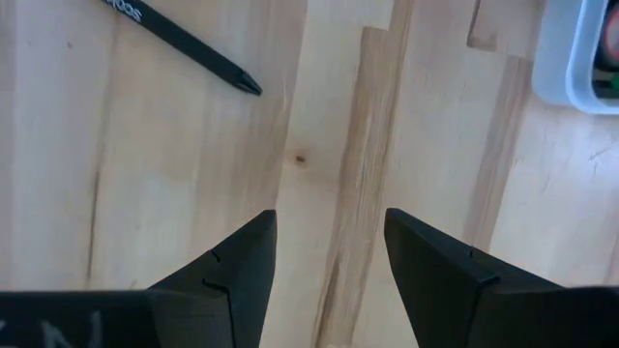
As for the black pen @ (184,43) and point (198,295), the farther away is the black pen @ (184,43).
Point (320,177) has a depth from the camera of 173 mm.
Point (226,58) lies at roughly 155 mm from the camera.
Point (279,148) sits 168 mm from the camera.
